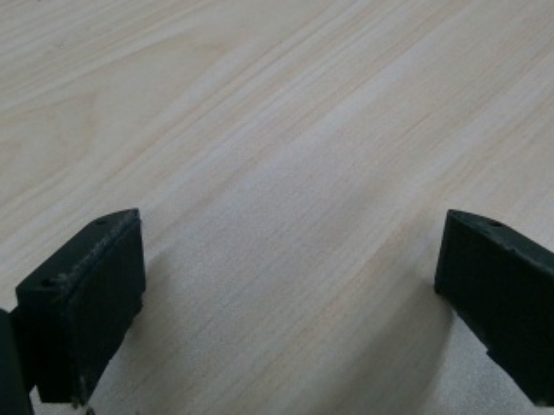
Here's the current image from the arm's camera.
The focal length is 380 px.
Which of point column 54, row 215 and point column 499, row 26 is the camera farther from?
Point column 499, row 26 is the farther one.
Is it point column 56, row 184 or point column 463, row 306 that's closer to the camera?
It looks like point column 463, row 306 is nearer.
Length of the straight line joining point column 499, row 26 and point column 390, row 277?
The distance is about 4.9 inches.
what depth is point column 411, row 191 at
Somewhere near 4.8 inches.
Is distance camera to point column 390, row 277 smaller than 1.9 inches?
no
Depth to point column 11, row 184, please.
4.5 inches, roughly.
